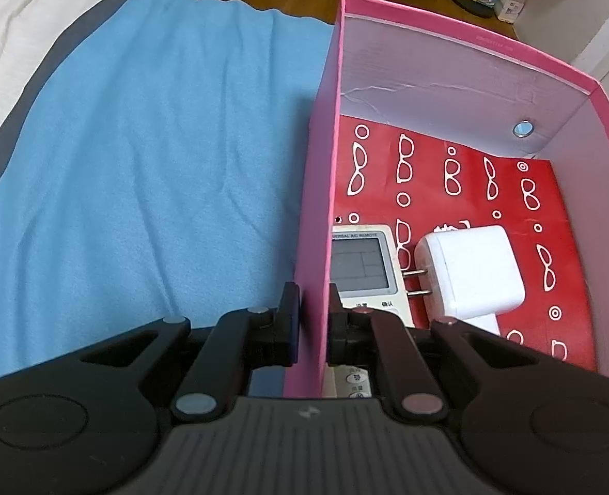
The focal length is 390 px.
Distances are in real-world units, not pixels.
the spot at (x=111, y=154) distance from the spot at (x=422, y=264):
21.1 cm
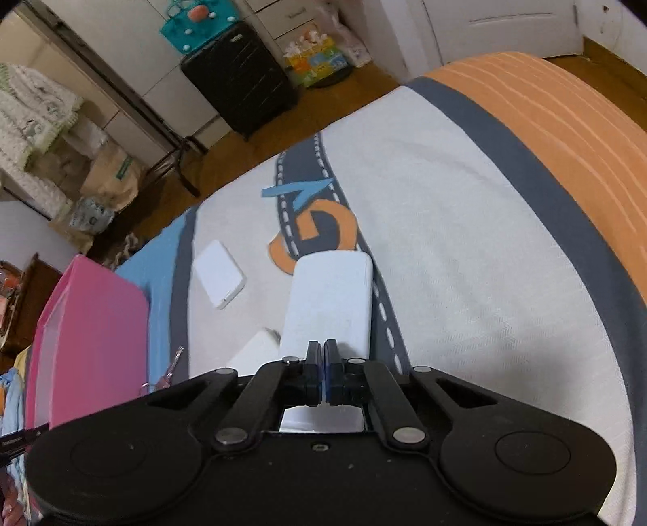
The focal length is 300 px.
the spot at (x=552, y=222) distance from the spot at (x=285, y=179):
24.6 cm
